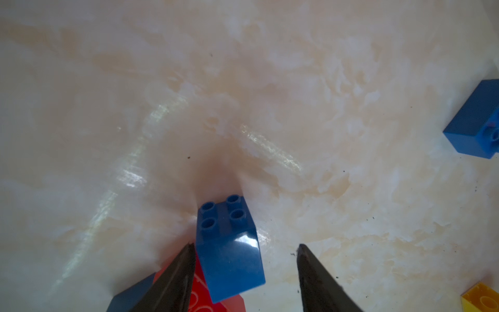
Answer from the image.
I need the width of the small blue lego at pixel 227,247.
1) 0.031 metres
2) 0.020 metres
=> 1)
In this picture, how far from the camera is the small blue lego at pixel 227,247?
1) 0.090 metres
2) 0.186 metres
3) 0.797 metres
4) 0.385 metres
=> 1)
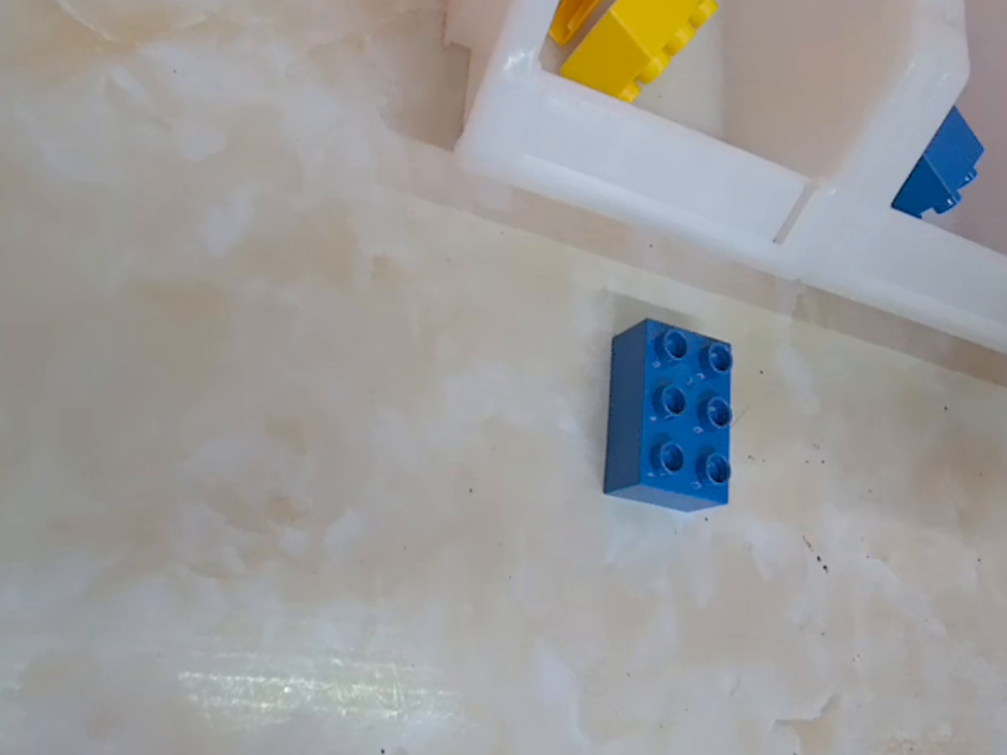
I need the width of the blue brick at pixel 671,366.
1) 0.025 metres
2) 0.037 metres
3) 0.081 metres
4) 0.055 metres
=> 2)
In this picture, how far from the camera is the blue brick at pixel 671,366?
1) 0.516 metres
2) 0.249 metres
3) 0.358 metres
=> 2)
